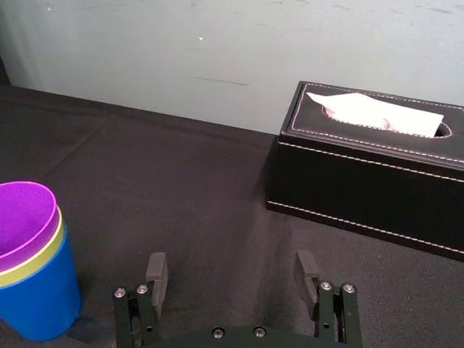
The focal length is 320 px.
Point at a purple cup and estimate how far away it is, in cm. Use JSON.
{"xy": [7, 221], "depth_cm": 21.1}
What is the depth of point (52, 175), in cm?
37.2
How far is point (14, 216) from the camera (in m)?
0.212
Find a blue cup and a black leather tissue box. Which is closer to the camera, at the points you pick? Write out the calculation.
Blue cup: at (41, 304), depth ≈ 19.2 cm
Black leather tissue box: at (388, 185), depth ≈ 26.8 cm
Compare the depths: 19.2 < 26.8
Closer to the camera: blue cup
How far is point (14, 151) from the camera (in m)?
0.409
